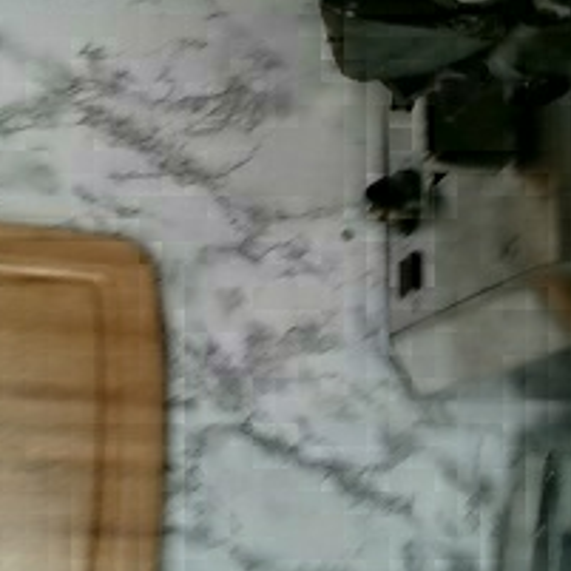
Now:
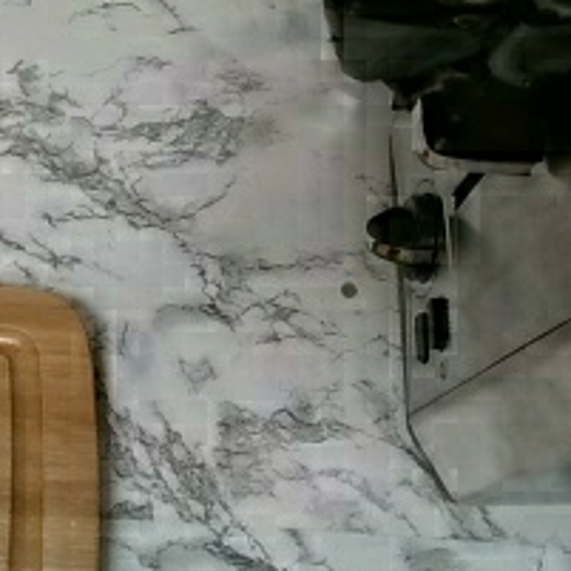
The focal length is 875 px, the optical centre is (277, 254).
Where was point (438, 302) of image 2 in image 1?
[415, 256]
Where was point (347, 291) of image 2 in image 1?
[346, 235]
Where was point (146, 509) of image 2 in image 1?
[194, 401]
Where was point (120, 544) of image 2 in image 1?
[176, 425]
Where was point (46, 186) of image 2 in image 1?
[113, 150]
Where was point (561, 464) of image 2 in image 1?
[496, 374]
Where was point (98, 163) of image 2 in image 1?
[151, 131]
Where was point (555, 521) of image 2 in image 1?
[494, 412]
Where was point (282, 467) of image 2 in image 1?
[294, 371]
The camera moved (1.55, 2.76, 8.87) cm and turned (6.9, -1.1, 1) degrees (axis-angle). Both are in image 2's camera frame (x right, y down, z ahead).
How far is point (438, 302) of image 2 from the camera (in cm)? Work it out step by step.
In image 1: (415, 256)
Lens distortion: small
With the camera's turn undone = (415, 256) rotated by (-6.9, 1.1, -1) degrees = (434, 359)
Parallax in y = 359 - 302 = 57 px
Pixels from centre = 359 - 254 = 105 px
Depth = (focal length × move down - pixels from centre × move ahead) / parallax = (875 × 2.76 - 105 × 8.87) / 57 = (2415 - 931.35) / 57 = 1483.65 / 57 = 26.0 cm
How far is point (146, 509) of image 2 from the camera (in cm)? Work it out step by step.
In image 1: (194, 401)
Lens distortion: small
With the camera's turn undone = (194, 401) rotated by (-6.9, 1.1, -1) degrees = (212, 513)
Parallax in x = 212 - 146 = 66 px
Pixels from centre = 212 - 277 = -65 px
Depth = (focal length × move right - pixels from centre × move ahead) / parallax = (875 × 1.55 - (-65) × 8.87) / 66 = (1356.25 - (-576.55)) / 66 = 1932.8 / 66 = 29.3 cm
